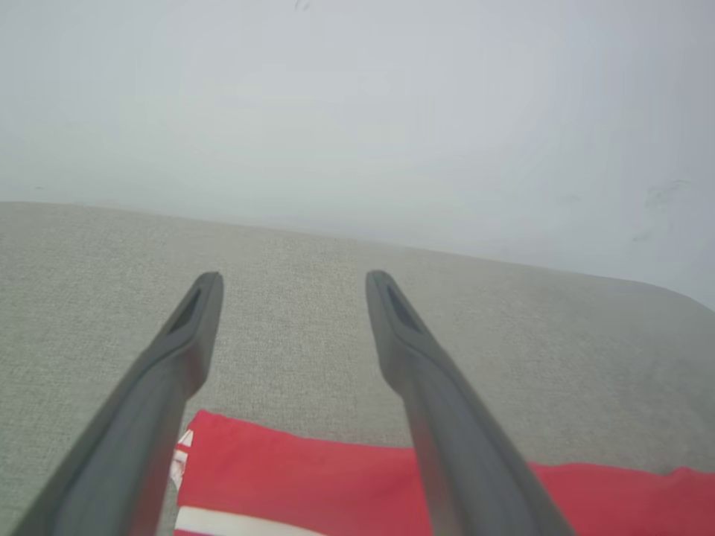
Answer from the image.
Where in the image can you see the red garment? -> 339,484
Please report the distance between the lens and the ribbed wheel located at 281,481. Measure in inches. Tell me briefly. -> This image doesn't seem to have a ribbed wheel in it.
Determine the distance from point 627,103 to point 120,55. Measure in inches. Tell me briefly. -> Just about 30.4 inches.
